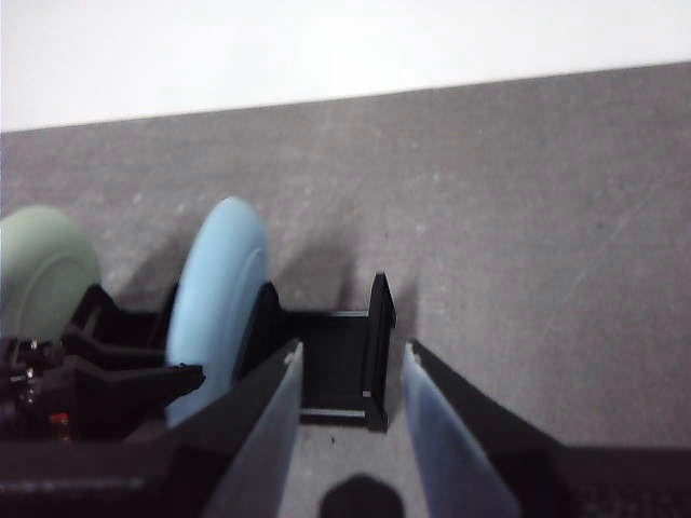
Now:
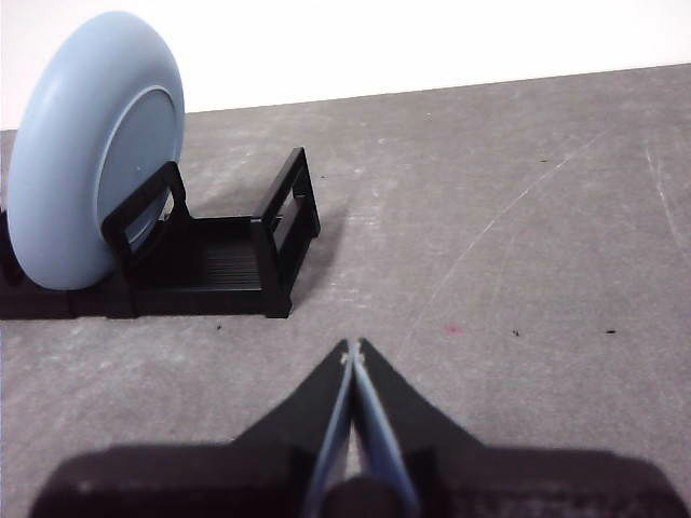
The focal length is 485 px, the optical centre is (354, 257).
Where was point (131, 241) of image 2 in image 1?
hidden
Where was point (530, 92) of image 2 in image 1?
[585, 99]
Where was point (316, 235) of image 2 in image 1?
[394, 326]
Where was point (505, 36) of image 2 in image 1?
[562, 29]
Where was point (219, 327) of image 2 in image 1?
[333, 440]
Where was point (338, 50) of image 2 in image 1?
[382, 46]
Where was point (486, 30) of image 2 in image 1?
[542, 24]
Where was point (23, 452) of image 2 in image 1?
out of view
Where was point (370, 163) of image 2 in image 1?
[430, 216]
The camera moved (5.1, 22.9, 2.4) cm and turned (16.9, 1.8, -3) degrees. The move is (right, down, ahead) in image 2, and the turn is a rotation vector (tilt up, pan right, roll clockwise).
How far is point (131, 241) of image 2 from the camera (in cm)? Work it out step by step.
Match in image 1: hidden, so can't triangulate
Depth by eye ≈ 35.7 cm
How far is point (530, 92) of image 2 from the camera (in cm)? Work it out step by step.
Match in image 1: (585, 99)
Lens distortion: small
With the camera's turn undone = (585, 99) rotated by (-16.9, -1.8, 3) degrees = (560, 259)
Parallax in y = 259 - 92 = 167 px
Pixels from centre = 259 - 257 = 2 px
Depth = (focal length * move down - pixels from centre * move ahead) / parallax = (485 * 22.9 - 2 * 2.4) / 167 = (11106.5 - 4.8) / 167 = 11101.7 / 167 = 66.5 cm
